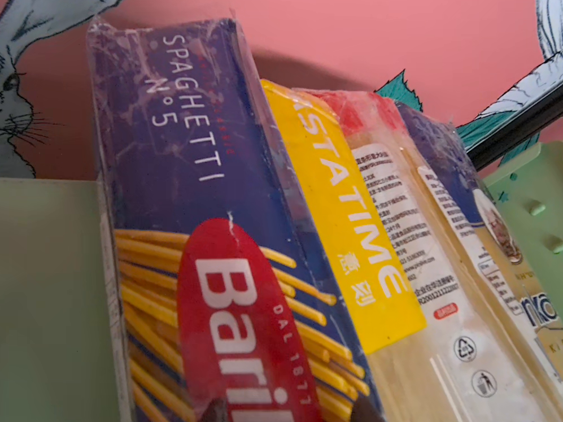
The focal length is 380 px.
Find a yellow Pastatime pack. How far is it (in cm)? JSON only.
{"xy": [383, 305], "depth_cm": 15.8}
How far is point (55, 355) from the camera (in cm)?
12.2
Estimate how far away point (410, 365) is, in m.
0.15
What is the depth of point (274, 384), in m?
0.10
